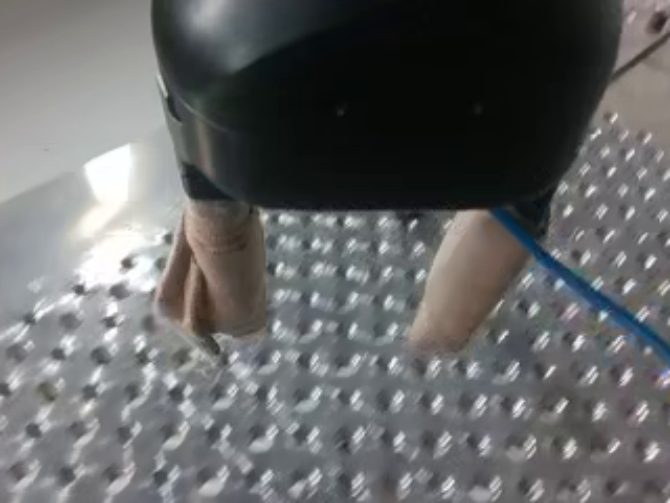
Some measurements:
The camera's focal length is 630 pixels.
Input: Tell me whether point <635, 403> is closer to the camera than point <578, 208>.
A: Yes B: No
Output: A
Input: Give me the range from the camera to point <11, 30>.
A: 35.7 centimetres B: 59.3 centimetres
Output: A
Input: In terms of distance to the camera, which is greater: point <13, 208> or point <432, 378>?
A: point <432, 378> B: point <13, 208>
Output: B
